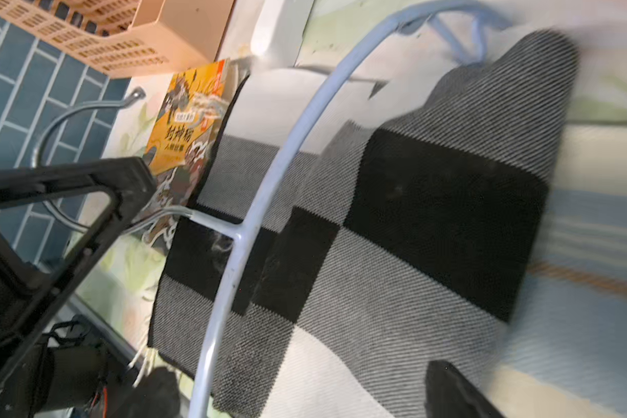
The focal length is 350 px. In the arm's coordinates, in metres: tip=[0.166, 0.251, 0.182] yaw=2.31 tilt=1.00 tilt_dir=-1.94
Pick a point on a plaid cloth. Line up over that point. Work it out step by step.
Plaid cloth: pixel (384, 273)
Spot straight below the gripper: (427, 357)
Error right in the image ≈ -0.020 m
Error up in the image ≈ 0.044 m
Image right, in the arm's axes = (cos(yaw), sin(yaw)) = (cos(2.31), sin(2.31)) = (-0.674, 0.739)
Image up, in the arm's axes = (-sin(yaw), cos(yaw)) = (-0.739, -0.674)
Move = error right × image right + error up × image up = -0.020 × (-0.674, 0.739) + 0.044 × (-0.739, -0.674) = (-0.019, -0.044) m
New position = tip + move = (0.166, 0.251) + (-0.019, -0.044) = (0.147, 0.207) m
Length of the move = √((-0.019)² + (-0.044)²) = 0.048 m
Lined up already (within 0.02 m)? 0.048 ≥ 0.02, so no
